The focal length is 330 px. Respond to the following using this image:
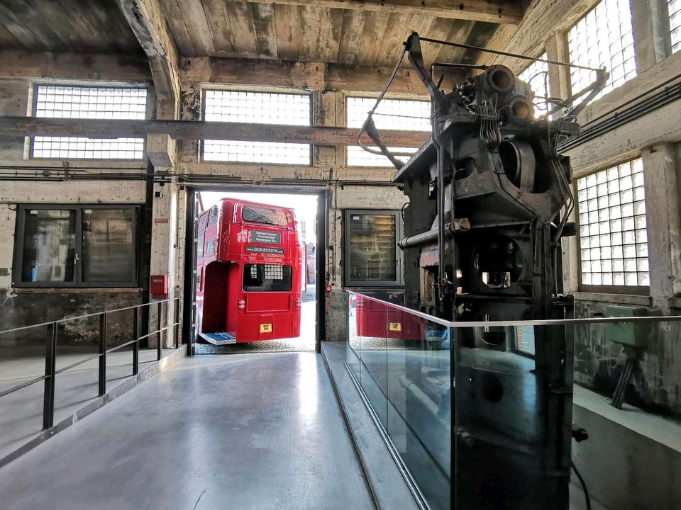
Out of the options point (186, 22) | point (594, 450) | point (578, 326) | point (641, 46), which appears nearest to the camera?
point (578, 326)

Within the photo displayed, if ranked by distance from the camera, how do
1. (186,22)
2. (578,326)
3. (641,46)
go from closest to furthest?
1. (578,326)
2. (641,46)
3. (186,22)

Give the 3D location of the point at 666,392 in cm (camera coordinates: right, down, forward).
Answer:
(295, 125, 295)

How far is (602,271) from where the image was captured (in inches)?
156

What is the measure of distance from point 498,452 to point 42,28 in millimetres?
8177

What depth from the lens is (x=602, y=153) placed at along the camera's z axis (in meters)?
3.74

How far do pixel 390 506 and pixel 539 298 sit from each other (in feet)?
5.07

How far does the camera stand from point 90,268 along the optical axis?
555 centimetres

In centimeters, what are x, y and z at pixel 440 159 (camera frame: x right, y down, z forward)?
(76, -73, 249)

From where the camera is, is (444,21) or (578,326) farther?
(444,21)

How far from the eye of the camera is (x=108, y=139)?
19.1 ft

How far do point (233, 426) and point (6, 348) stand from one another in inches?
199

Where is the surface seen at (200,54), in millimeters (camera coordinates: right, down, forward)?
(-2586, -3699, 6004)

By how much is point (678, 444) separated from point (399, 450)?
2.16 metres

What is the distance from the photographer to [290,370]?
4781 mm

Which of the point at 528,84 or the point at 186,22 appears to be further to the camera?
the point at 186,22

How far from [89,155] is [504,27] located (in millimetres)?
7427

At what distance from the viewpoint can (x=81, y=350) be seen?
5238 mm

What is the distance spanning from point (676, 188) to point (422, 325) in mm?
3030

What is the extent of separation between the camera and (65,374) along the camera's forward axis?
4.03 meters

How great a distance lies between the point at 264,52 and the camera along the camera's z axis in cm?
601

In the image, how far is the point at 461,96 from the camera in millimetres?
2594

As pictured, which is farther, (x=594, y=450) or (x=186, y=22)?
(x=186, y=22)
